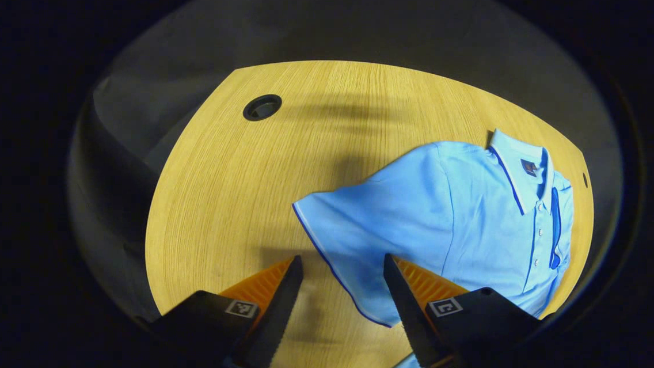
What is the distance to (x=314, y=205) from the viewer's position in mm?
160

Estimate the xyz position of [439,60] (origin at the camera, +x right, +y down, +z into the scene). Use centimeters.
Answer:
(17.2, -22.6, 18.8)

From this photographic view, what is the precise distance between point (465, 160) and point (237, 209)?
9.96 inches

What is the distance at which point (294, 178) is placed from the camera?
0.180 m

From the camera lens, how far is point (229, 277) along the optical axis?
0.485 feet

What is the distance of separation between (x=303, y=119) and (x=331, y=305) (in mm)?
226

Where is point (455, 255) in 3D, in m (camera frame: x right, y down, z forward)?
(0.118, 0.077, 0.130)

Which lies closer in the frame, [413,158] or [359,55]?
[413,158]

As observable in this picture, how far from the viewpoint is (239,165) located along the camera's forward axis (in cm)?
19.2

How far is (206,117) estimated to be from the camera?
9.26 inches

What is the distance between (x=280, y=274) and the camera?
112 millimetres

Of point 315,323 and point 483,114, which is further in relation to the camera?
point 483,114

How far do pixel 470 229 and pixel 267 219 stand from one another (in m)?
0.200

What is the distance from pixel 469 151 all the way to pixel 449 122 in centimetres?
5.6

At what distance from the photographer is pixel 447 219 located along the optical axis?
14.4 cm

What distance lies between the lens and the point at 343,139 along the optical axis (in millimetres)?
192

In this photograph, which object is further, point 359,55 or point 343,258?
point 359,55

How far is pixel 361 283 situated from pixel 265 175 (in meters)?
0.149

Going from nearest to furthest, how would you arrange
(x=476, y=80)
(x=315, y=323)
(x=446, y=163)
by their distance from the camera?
(x=315, y=323) → (x=446, y=163) → (x=476, y=80)

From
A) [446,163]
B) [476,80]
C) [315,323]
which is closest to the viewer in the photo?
[315,323]

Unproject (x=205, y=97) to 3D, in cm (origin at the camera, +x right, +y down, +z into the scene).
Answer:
(-24.3, -19.1, 26.3)

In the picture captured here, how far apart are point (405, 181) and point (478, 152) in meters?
0.111

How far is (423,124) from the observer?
192mm
